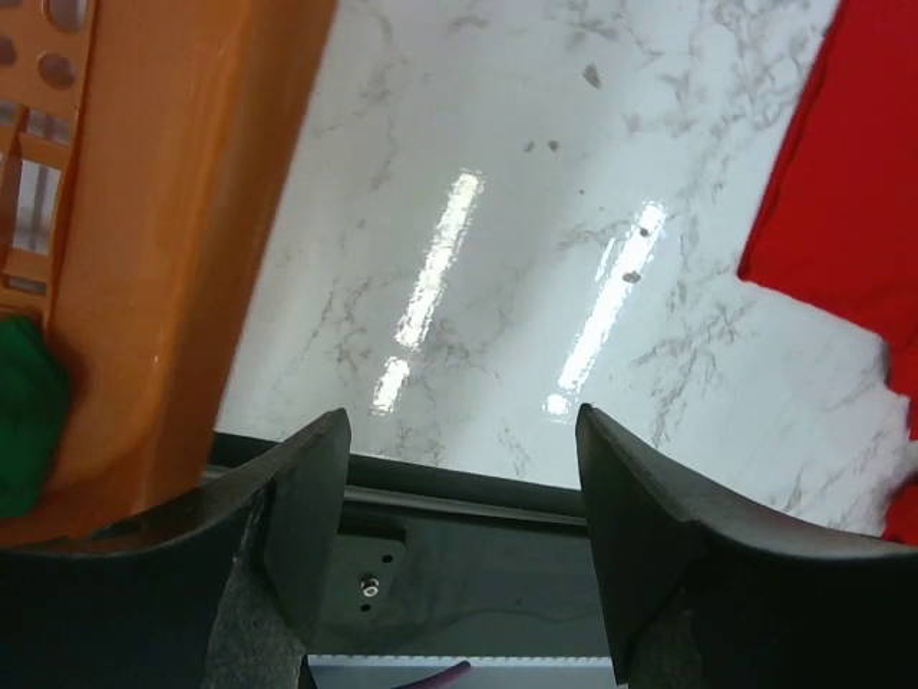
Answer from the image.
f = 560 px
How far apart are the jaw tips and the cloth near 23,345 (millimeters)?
179
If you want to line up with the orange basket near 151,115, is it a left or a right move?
left
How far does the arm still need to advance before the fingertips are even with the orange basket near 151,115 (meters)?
0.11
